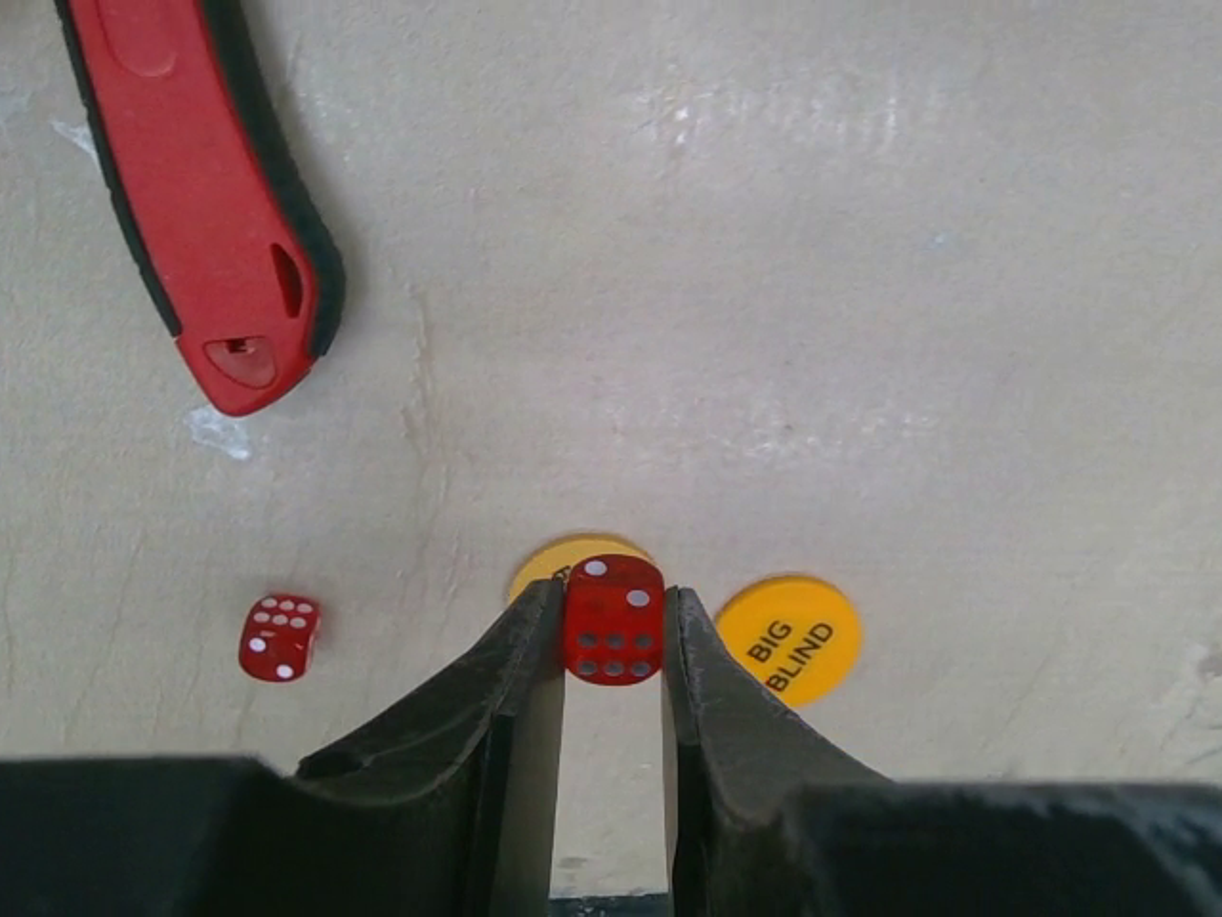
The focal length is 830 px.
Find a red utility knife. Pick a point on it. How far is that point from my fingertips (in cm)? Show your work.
Where the fingertips would meet: at (616, 599), depth ≈ 14.8 cm
Red utility knife: at (228, 239), depth ≈ 17.3 cm
Ahead = object depth - fingertip depth = 17.3 - 14.8 = 2.5 cm
Right of the fingertips ≈ -8.4 cm
Down from the fingertips ≈ -7.2 cm
Distance = sqrt(ahead^2 + right^2 + down^2) = sqrt(2.5^2 + (-8.4)^2 + (-7.2)^2) = 11.3 cm
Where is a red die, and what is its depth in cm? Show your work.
Position in the image: (285, 616)
Opposite edges: (267, 681), (289, 596)
Size in the image = sqrt((289 - 267)^2 + (681 - 596)^2) = 88 px
Physical size ≈ 2.3 cm
Distance from the camera = focal length * physical size / size in the image = 830 * 2.3 / 88 = 21.7 cm
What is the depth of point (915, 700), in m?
0.278
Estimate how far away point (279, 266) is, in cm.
17.8
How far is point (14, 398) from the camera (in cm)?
20.1
